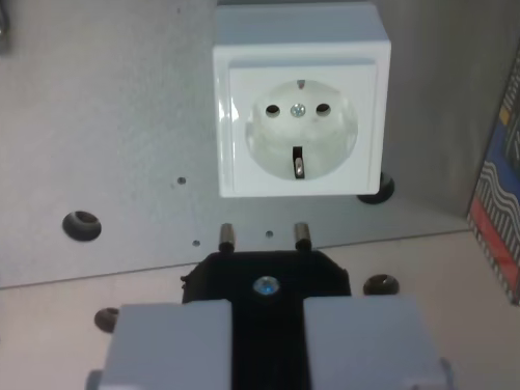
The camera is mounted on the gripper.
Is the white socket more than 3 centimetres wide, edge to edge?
Yes
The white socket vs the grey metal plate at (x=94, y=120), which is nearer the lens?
The white socket
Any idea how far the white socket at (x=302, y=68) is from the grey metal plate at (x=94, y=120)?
10.9 centimetres
